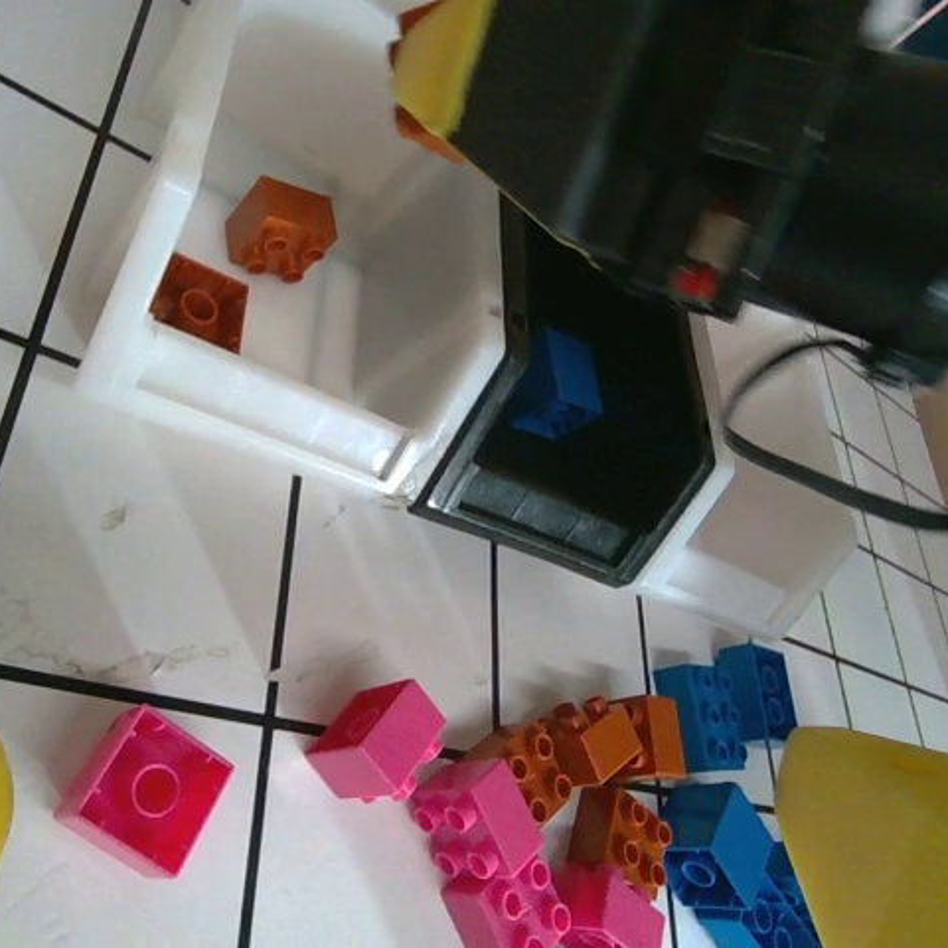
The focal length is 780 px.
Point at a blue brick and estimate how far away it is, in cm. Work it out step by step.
Position in the image: (696, 686)
Edge pixels: (687, 665), (716, 768)
Size in the image = sqrt((716 - 687)^2 + (768 - 665)^2) = 107 px
Actual size ≈ 4.6 cm
Depth = focal length * actual size / size in the image = 780 * 4.6 / 107 = 33.5 cm
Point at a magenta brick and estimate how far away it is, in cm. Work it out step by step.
Position in the image: (613, 917)
Edge pixels: (567, 905), (652, 905)
Size in the image = 652 - 567 = 85 px
Actual size ≈ 3.1 cm
Depth = focal length * actual size / size in the image = 780 * 3.1 / 85 = 28.4 cm
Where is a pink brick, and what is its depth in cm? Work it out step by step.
Position in the image: (372, 749)
Edge pixels: (338, 796), (426, 695)
Size in the image = sqrt((426 - 338)^2 + (796 - 695)^2) = 134 px
Actual size ≈ 4.3 cm
Depth = focal length * actual size / size in the image = 780 * 4.3 / 134 = 25.0 cm
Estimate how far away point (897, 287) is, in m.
0.155
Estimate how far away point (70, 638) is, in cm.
22.2
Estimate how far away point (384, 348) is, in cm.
31.0
